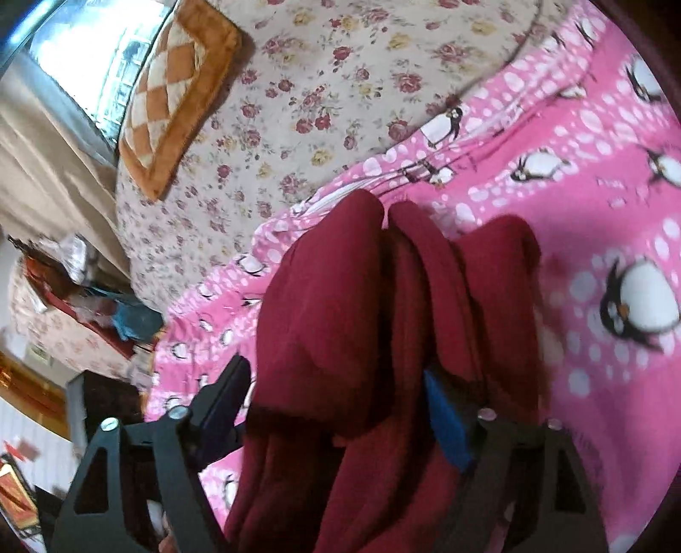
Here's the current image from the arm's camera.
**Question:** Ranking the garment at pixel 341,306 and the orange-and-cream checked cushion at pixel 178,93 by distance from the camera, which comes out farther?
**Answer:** orange-and-cream checked cushion

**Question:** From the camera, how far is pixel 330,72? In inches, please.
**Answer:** 9.3

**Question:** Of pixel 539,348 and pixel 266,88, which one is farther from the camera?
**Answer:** pixel 266,88

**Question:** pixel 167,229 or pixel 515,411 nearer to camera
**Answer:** pixel 515,411

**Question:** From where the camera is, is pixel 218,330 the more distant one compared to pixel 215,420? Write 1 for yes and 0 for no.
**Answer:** 1

